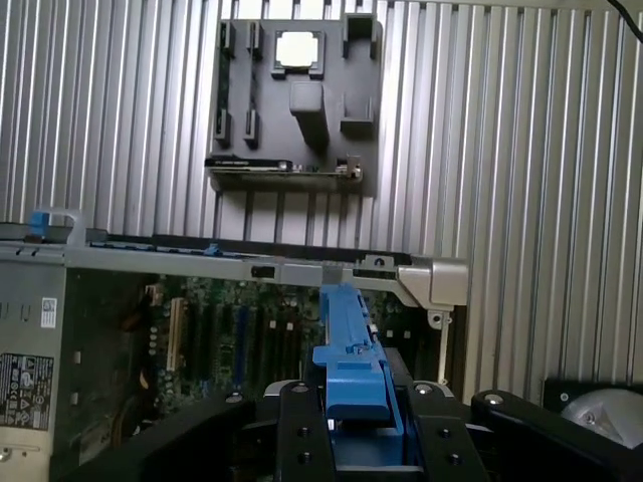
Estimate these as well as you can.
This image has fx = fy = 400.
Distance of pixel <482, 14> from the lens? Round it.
48cm
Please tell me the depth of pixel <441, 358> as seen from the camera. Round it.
32cm
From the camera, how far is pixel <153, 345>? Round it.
48cm
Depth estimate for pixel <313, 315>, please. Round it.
47cm
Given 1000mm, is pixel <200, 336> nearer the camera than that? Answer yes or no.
yes
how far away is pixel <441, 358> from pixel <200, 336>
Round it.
29cm
